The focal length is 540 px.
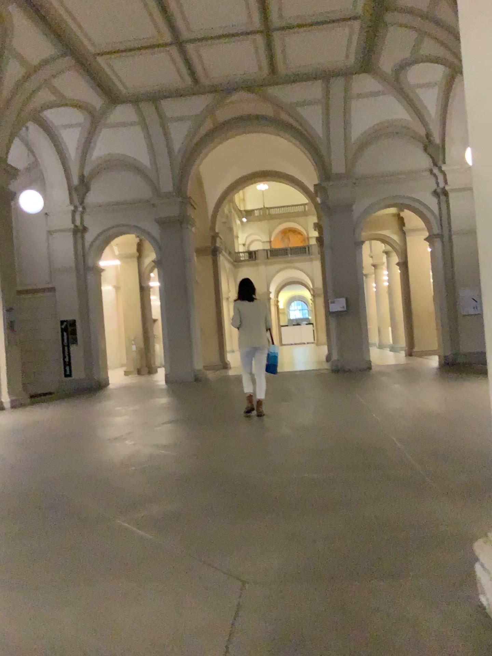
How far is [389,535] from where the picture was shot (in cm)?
253

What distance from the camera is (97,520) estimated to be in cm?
308

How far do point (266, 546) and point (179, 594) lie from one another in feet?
1.78

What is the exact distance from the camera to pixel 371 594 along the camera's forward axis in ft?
6.54

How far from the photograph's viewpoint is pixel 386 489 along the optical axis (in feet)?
10.7

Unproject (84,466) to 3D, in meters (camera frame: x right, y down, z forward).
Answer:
(-1.33, 1.14, 4.44)

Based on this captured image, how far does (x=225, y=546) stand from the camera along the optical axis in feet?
8.43

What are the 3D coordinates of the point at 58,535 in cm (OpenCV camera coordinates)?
(-100, 111, 288)

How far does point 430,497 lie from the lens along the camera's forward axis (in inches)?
120

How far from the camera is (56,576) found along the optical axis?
2.37 metres

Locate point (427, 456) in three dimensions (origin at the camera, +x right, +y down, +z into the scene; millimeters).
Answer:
(1327, 954, 3990)

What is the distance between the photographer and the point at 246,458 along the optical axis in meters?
4.34

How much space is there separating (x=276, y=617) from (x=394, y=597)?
44 cm

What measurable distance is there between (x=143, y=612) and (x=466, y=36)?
230 centimetres

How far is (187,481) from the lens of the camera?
3.78 metres
